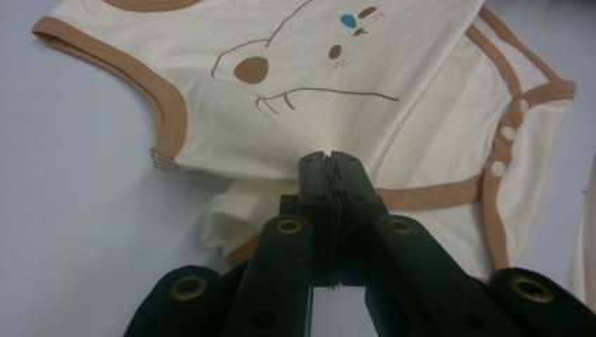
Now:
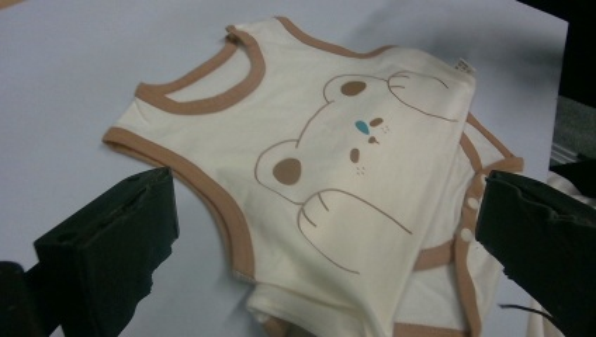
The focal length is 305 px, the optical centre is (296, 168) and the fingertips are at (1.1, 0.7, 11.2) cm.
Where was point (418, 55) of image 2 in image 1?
out of view
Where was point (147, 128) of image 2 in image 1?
[90, 23]
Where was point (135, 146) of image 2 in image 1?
[71, 40]
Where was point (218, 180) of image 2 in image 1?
[167, 78]
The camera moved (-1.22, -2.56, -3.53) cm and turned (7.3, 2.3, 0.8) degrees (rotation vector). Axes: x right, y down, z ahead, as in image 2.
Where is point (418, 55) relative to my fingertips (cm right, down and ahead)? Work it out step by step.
In image 1: out of view, so can't triangulate
Depth by eye ≈ 30.6 cm
Right of the camera = (x - centre x) * depth / focal length = (418 - 296) * 30.6 / 305 = 12.2 cm
Down from the camera = (y - centre y) * depth / focal length = (55 - 168) * 30.6 / 305 = -11.3 cm
From the fingertips = (right, down, depth) - fingertips = (12.2, -11.3, 30.6) - (1.1, 0.7, 11.2) = (11.1, -12.0, 19.4) cm
Would the fingertips close on that exact spot? no
